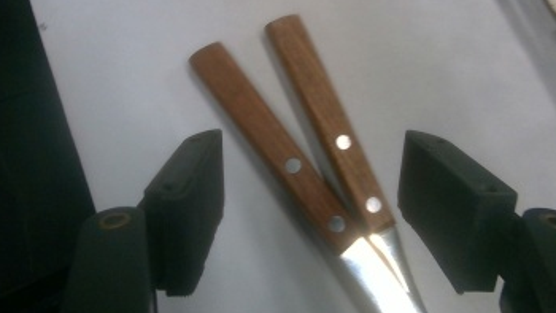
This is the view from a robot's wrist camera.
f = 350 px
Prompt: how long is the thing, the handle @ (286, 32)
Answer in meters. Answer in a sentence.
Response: Based on the photo, the length of the handle @ (286, 32) is estimated at 0.096 m.

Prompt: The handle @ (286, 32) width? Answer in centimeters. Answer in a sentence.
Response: From the image, the width of the handle @ (286, 32) is estimated at 1.3 cm.

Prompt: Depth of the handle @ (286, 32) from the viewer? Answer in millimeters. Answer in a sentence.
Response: In camera coordinates, the handle @ (286, 32) has a depth of 149 mm.

